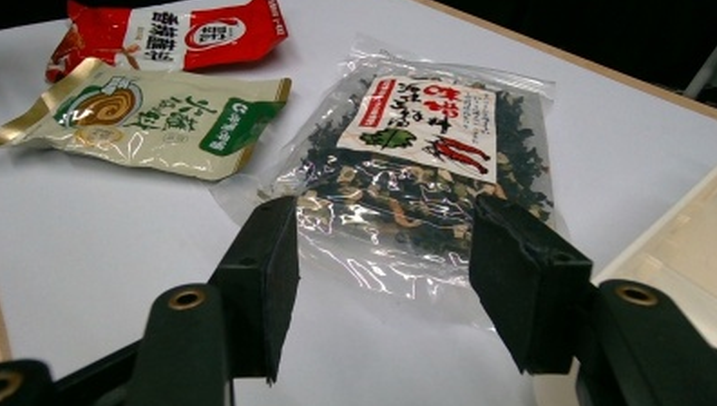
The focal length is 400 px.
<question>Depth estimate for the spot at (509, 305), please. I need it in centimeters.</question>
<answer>8.1 cm from the camera.</answer>
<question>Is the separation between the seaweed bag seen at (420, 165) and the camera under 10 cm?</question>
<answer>no</answer>
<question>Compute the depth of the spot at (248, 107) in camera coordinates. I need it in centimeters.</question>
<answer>The camera is 31.3 cm from the spot at (248, 107).</answer>
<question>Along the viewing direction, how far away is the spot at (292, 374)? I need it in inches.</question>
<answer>About 6.8 in.</answer>
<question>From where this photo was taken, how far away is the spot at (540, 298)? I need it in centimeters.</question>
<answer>It's 7.1 cm away.</answer>
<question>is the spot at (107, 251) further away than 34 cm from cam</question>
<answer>no</answer>
